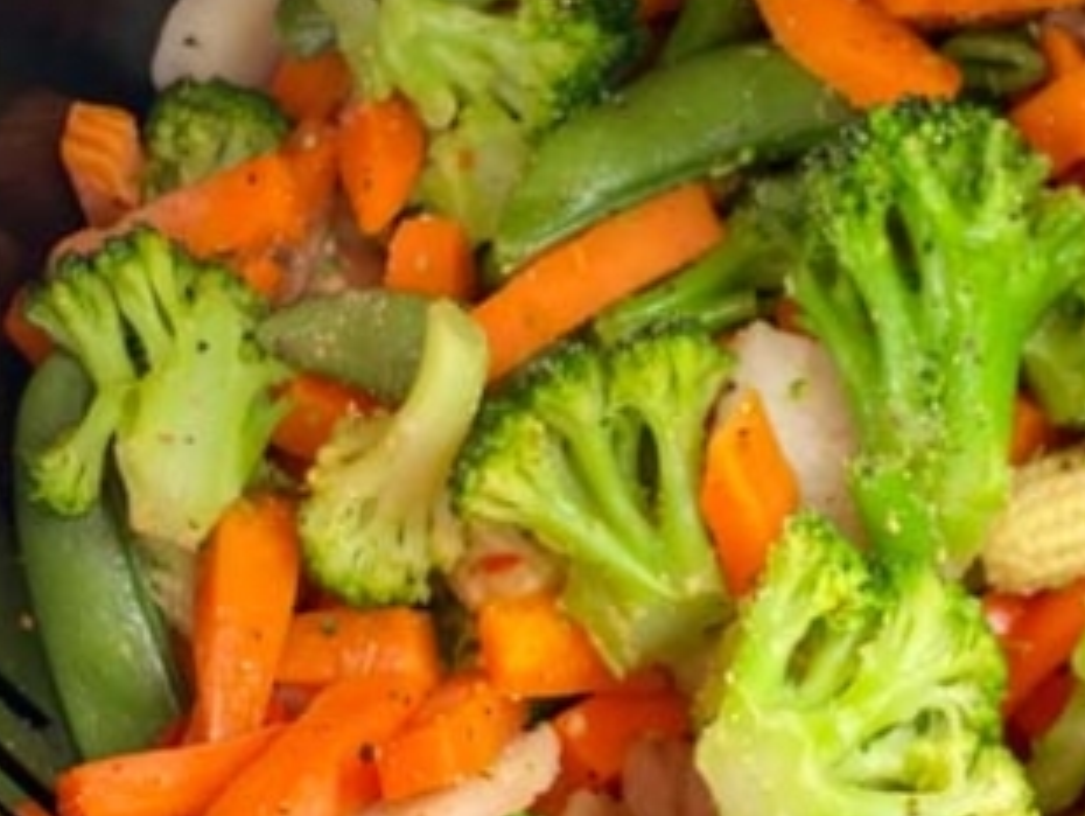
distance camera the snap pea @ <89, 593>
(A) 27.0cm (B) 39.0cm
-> (B) 39.0cm
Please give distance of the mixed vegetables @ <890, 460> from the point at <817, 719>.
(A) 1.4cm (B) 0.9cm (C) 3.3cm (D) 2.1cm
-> (C) 3.3cm
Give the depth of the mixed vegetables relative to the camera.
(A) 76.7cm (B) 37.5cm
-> (B) 37.5cm
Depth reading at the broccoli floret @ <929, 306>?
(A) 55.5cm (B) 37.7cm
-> (B) 37.7cm
